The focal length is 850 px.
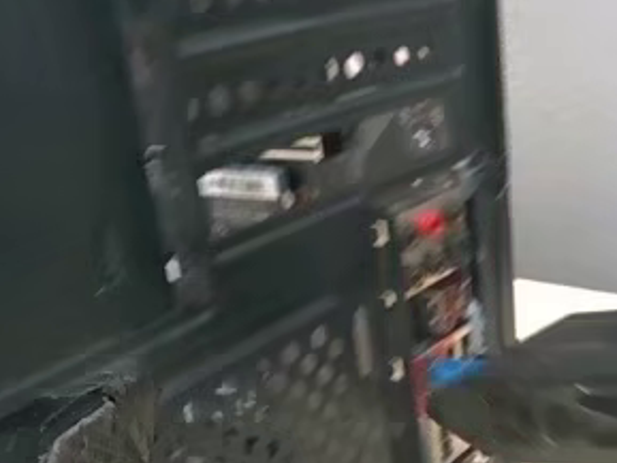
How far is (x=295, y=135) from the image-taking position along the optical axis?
19.8 cm

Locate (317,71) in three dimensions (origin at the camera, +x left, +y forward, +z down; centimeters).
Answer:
(-0.2, 20.1, -3.7)

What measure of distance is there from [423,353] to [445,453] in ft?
0.12

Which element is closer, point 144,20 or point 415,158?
point 144,20

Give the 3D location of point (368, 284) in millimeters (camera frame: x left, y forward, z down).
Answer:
(-16, 221, 14)

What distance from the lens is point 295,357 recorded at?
0.665ft

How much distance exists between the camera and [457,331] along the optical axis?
256 millimetres

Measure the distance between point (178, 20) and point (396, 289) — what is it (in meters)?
0.10

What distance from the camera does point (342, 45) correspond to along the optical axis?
208 millimetres

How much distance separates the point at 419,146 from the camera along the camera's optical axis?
0.766 ft

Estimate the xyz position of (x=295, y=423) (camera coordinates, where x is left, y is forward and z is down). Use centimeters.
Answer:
(0.3, 20.5, 4.8)

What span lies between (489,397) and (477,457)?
0.232ft

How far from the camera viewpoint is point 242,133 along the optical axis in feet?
0.61

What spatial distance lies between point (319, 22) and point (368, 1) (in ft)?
0.06

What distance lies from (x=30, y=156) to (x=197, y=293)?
0.04m

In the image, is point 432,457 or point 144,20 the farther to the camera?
point 432,457

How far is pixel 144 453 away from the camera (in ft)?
0.33

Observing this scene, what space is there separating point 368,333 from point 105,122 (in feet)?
0.31

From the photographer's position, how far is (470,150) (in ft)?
0.82

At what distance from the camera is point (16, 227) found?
14.7cm
